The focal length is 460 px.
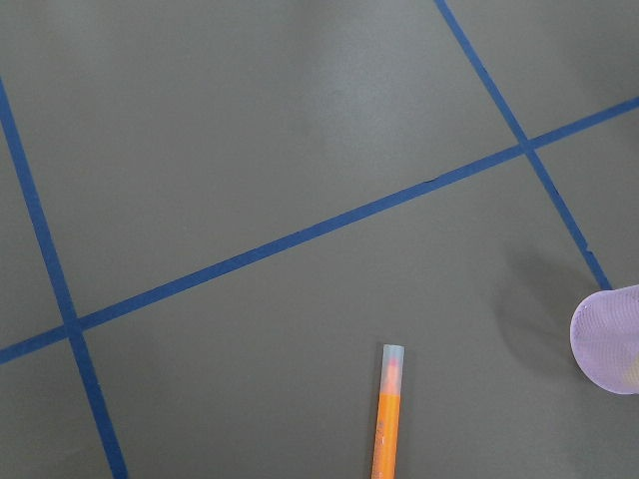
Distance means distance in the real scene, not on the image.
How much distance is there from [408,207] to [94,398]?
283mm

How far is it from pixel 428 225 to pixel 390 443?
0.174m

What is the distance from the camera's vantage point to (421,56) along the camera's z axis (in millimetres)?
431

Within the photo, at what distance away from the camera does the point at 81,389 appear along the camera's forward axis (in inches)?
13.07

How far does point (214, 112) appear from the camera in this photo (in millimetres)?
396

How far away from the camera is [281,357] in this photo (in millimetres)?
352

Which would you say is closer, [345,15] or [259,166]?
[259,166]

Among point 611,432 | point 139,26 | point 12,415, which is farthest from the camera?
point 139,26

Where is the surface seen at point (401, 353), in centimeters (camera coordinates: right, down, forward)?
(6.3, 8.6, 35.3)

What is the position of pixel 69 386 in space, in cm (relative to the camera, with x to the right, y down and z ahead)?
(-18.0, 10.4, 33.2)

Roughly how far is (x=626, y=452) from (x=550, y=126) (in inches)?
11.05

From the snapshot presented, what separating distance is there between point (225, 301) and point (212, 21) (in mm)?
254

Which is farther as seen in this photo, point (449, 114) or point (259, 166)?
point (449, 114)

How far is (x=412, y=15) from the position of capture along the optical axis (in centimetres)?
44.1

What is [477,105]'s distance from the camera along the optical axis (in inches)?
16.68

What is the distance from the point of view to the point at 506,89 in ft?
1.414

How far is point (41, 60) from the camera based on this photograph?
0.392 metres

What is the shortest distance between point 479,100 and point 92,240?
0.354m

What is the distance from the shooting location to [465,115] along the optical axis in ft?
1.377

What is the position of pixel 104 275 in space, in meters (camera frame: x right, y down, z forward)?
(-0.164, 0.026, 0.353)

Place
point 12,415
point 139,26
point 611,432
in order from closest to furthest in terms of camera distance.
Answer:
point 12,415 < point 611,432 < point 139,26

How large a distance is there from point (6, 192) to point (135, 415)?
0.201 meters

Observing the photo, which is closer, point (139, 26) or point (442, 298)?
point (442, 298)
